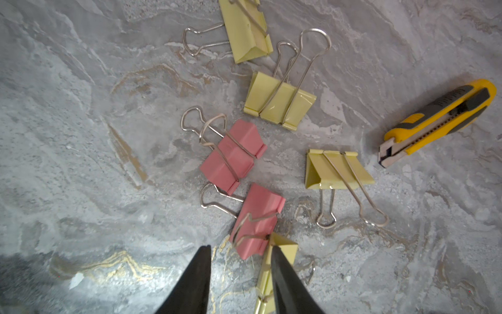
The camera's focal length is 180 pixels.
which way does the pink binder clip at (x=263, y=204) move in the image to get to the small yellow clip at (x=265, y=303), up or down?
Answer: down
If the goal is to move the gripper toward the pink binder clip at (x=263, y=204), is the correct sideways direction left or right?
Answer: right
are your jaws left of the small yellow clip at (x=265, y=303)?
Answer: yep
